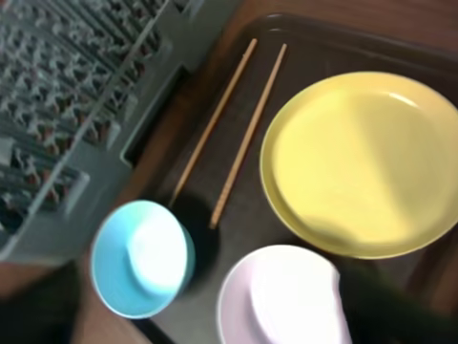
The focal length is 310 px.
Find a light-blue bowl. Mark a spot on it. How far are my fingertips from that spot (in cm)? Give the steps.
Where the fingertips would meet: at (202, 284), depth ≈ 9.5 cm
Light-blue bowl: at (143, 251), depth ≈ 37.5 cm
Ahead = object depth − fingertip depth = 37.5 − 9.5 = 28.0 cm
Right of the fingertips ≈ -7.2 cm
Down from the fingertips ≈ 6.3 cm
Straight-line distance = √(ahead² + right² + down²) = √(28.0² + (-7.2)² + 6.3²) = 29.6 cm
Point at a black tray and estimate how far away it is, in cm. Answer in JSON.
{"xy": [330, 51], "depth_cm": 35.6}
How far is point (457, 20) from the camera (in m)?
0.317
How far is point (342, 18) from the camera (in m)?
0.367
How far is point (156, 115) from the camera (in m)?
0.421
